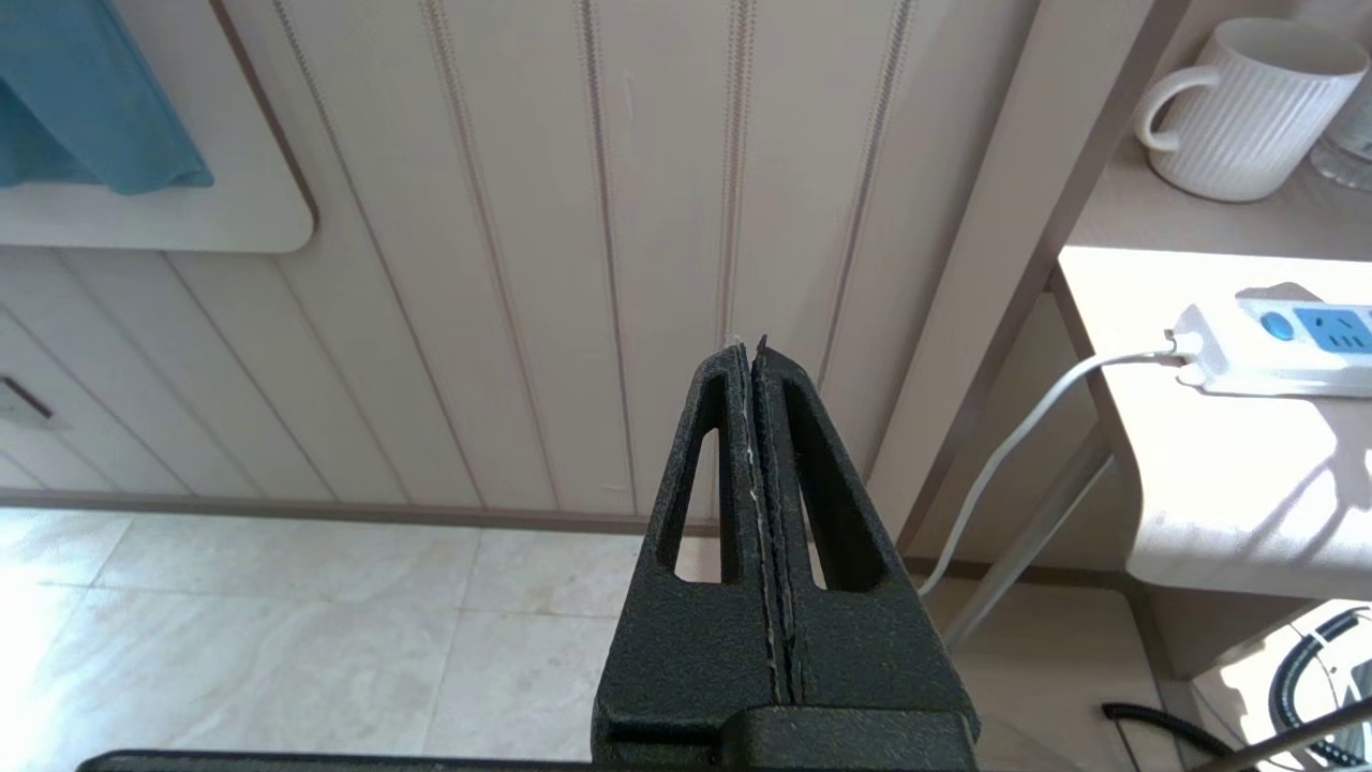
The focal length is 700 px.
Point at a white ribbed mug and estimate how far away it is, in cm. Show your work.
Pixel: (1273, 76)
Opposite edges: (1196, 63), (1309, 148)
Span in pixels = sqrt((1309 - 1196)^2 + (148 - 63)^2) = 141 px
Real span ≈ 9.7 cm
Distance = focal length * real span / span in pixels = 700 * 9.7 / 141 = 48.2 cm
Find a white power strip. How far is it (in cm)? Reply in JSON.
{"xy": [1265, 346], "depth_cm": 38.1}
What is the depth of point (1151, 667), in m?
1.05
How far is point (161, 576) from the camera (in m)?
1.11
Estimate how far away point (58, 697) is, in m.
1.00
